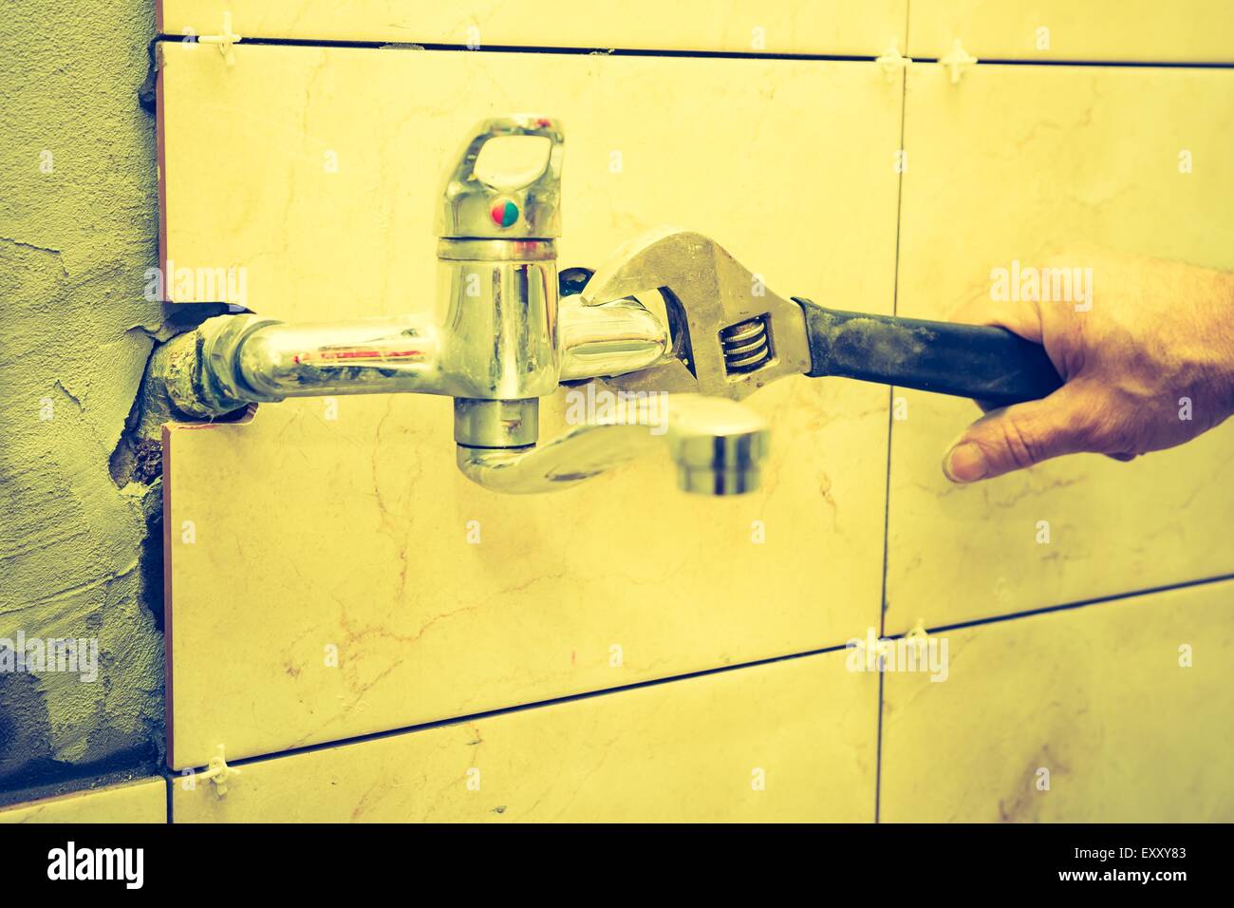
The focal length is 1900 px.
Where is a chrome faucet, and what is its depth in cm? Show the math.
Location: (482, 348)
Endpoints: (161, 348), (764, 426)
Apparent span = √((764 − 161)² + (426 − 348)²) = 608 px
Actual span ≈ 24.6 cm
Distance from the camera = focal length × actual span ÷ apparent span = 1900 × 24.6 ÷ 608 = 76.9 cm
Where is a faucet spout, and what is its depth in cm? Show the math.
Location: (630, 434)
Endpoints: (460, 466), (766, 436)
Apparent span = √((766 − 460)² + (466 − 436)²) = 307 px
Actual span ≈ 11.6 cm
Distance from the camera = focal length × actual span ÷ apparent span = 1900 × 11.6 ÷ 307 = 71.8 cm
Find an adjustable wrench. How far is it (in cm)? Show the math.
Location: (800, 331)
Endpoints: (585, 291), (1059, 383)
Apparent span = √((1059 − 585)² + (383 − 291)²) = 483 px
Actual span ≈ 22.4 cm
Distance from the camera = focal length × actual span ÷ apparent span = 1900 × 22.4 ÷ 483 = 88.1 cm
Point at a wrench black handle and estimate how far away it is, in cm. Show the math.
Location: (928, 356)
Endpoints: (807, 331), (1061, 381)
Apparent span = √((1061 − 807)² + (381 − 331)²) = 259 px
Actual span ≈ 12.5 cm
Distance from the camera = focal length × actual span ÷ apparent span = 1900 × 12.5 ÷ 259 = 91.7 cm
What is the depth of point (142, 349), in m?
0.837
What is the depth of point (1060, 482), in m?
1.064
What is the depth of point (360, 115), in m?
0.838
